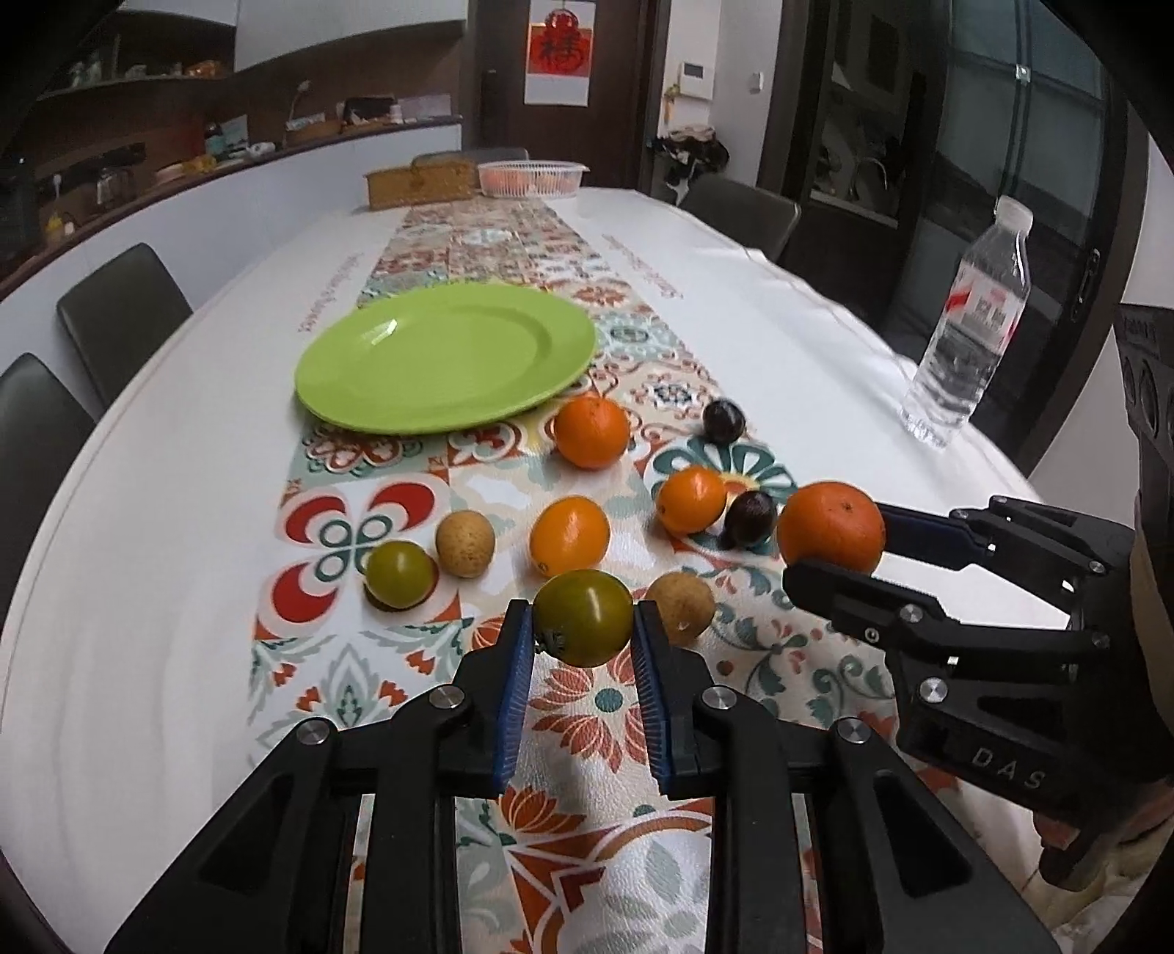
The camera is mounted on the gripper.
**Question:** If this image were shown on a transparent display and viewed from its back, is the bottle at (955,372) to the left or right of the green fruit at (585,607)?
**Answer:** Left.

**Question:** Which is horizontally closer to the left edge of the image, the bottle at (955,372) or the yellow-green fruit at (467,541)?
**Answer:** The yellow-green fruit.

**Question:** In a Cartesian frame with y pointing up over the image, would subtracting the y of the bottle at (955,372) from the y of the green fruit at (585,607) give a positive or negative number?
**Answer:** Negative.

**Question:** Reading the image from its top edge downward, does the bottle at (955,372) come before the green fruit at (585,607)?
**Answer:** Yes.

